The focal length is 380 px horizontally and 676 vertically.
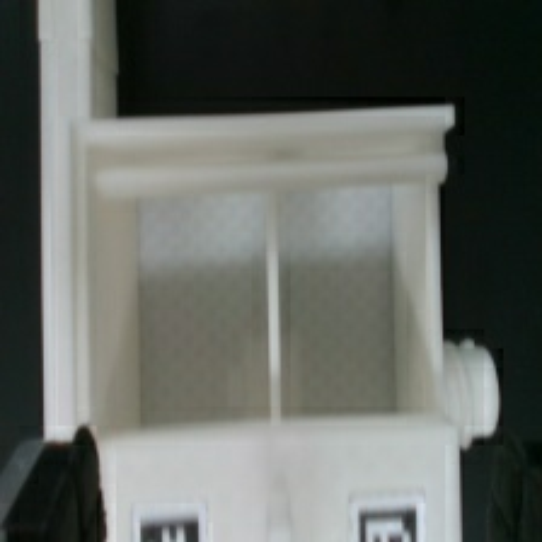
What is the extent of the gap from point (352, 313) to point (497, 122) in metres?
0.091

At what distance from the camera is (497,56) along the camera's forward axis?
0.635 feet

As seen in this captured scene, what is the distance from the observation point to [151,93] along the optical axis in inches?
7.43

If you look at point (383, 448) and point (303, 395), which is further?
point (303, 395)

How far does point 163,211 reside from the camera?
0.609 ft

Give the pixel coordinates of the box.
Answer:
(267, 291)

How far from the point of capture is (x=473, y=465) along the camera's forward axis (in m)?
0.192

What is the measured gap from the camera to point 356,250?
19.0 cm

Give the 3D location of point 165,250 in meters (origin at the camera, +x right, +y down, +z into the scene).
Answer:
(-0.053, -0.004, 0.186)

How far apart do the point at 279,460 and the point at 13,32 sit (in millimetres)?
172

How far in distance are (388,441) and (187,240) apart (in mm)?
106

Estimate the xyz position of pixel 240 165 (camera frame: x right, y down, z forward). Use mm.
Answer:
(-12, -21, 139)

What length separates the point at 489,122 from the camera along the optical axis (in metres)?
0.193

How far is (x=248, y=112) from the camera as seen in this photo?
190mm

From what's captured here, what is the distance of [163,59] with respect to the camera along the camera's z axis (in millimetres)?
189

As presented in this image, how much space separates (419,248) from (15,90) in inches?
7.53

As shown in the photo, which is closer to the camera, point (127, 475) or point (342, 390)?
point (127, 475)

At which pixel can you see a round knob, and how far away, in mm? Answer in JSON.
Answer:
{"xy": [468, 383], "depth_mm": 152}

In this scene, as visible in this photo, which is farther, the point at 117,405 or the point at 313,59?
the point at 313,59
